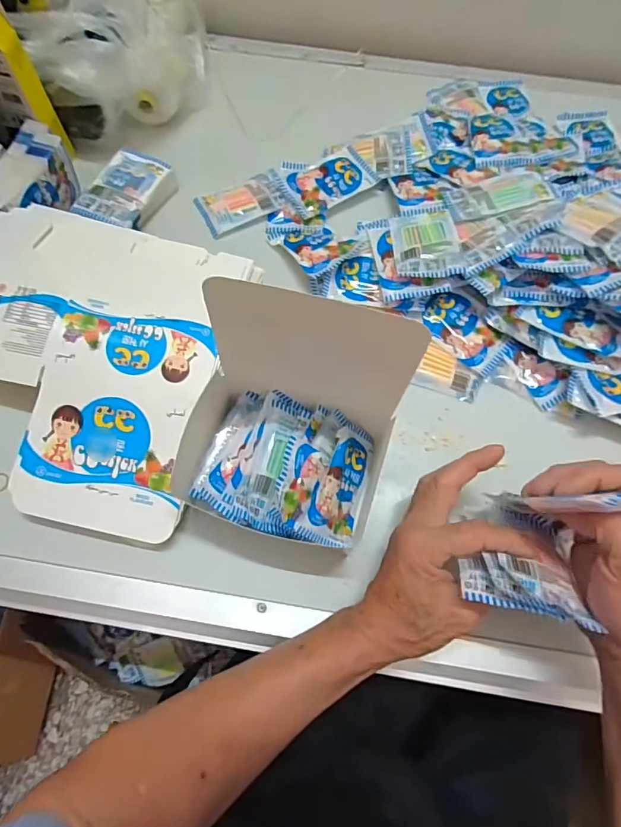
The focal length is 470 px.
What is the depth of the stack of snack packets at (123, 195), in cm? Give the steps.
Edges: (71, 211), (175, 176)
True size ≈ 12.0 cm
Size in the image = √((175 − 71)² + (211 − 176)²) = 110 px
Distance = focal length × true size / size in the image = 470 × 12.0 / 110 = 51.3 cm
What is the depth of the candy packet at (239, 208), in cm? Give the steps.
Edges: (203, 220), (285, 186)
True size ≈ 9.9 cm
Size in the image = √((285 − 203)² + (220 − 186)²) = 89 px
Distance = focal length × true size / size in the image = 470 × 9.9 / 89 = 52.3 cm
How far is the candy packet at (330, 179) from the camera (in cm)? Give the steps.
Edges: (288, 195), (373, 172)
True size ≈ 9.9 cm
Size in the image = √((373 − 288)² + (195 − 172)²) = 88 px
Distance = focal length × true size / size in the image = 470 × 9.9 / 88 = 52.9 cm
